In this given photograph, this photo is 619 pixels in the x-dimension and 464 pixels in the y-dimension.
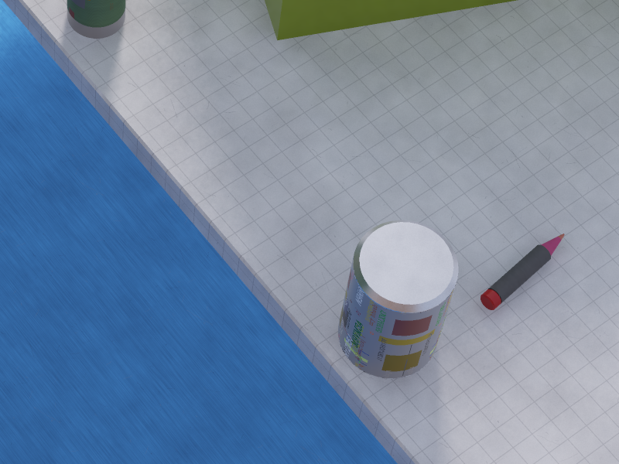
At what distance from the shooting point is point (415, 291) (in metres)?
1.481

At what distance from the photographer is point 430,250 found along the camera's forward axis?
1500 millimetres

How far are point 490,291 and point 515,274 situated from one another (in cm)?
2.5

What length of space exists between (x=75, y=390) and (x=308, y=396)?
0.242 metres

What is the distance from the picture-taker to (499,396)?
1570 mm

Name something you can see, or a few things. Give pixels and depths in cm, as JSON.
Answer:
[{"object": "can", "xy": [397, 298], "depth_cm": 147.7}]

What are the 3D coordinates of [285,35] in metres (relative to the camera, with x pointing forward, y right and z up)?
(1.711, -0.019, 0.157)

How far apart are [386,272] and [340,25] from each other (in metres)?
0.304

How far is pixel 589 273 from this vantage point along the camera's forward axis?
5.349ft

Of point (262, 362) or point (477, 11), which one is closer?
point (477, 11)

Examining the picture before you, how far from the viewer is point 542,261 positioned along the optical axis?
1.618 metres

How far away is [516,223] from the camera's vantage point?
5.403ft

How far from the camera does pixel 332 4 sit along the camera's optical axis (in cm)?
169.0

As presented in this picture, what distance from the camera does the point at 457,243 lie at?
1.633 metres

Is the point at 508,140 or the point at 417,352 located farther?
the point at 508,140

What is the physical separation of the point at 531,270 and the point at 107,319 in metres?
0.762

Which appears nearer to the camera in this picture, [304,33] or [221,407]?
[304,33]

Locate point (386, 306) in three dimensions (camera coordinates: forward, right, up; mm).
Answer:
(1477, 53, -51)
